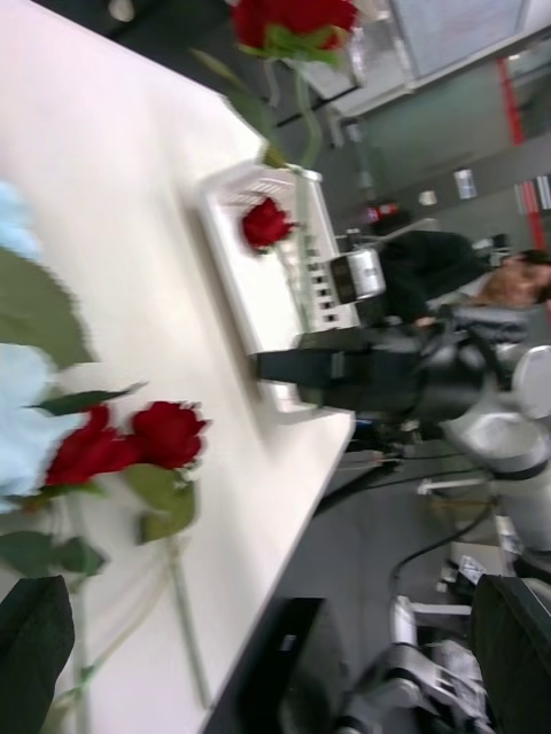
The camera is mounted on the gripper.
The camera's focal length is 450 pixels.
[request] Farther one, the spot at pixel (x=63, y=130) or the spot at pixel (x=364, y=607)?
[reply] the spot at pixel (x=364, y=607)
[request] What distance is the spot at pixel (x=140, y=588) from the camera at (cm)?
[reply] 41.1 centimetres
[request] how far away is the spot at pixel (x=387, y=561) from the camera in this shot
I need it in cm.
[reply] 344.7 centimetres
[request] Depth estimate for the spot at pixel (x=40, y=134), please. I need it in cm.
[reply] 41.7 centimetres
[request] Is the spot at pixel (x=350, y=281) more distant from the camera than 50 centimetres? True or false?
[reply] false
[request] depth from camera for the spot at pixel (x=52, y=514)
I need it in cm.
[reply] 35.0 centimetres
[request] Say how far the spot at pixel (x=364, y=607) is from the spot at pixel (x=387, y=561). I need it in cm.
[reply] 66.0 centimetres
